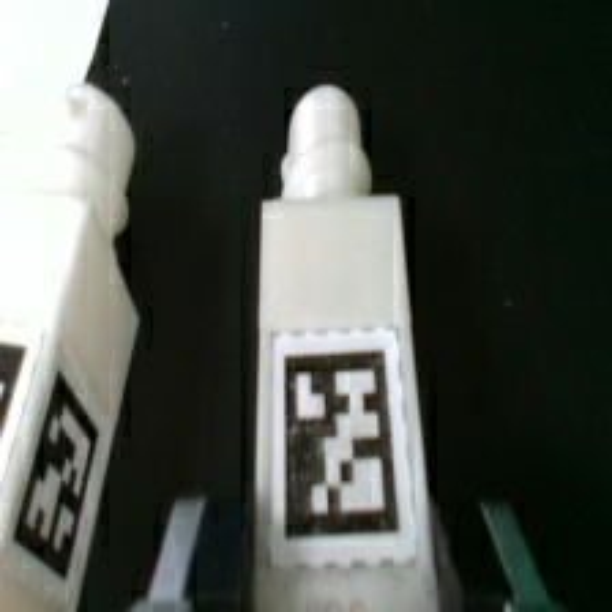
Comparing how far the point at (x=534, y=135) and the point at (x=83, y=561) are from the camera, the nearer is the point at (x=83, y=561).
Comparing how far the point at (x=482, y=271) and the point at (x=53, y=189) are from the camera, the nearer is the point at (x=53, y=189).
Seen from the camera, the point at (x=454, y=367) lies at a depth of 0.116 meters.
The picture puts the point at (x=91, y=75) at a depth of 0.152 meters.
As the crow flies, the point at (x=482, y=271) to the point at (x=299, y=77) is 0.071 meters.
Seen from the camera, the point at (x=299, y=77) lies at a depth of 0.151 meters.
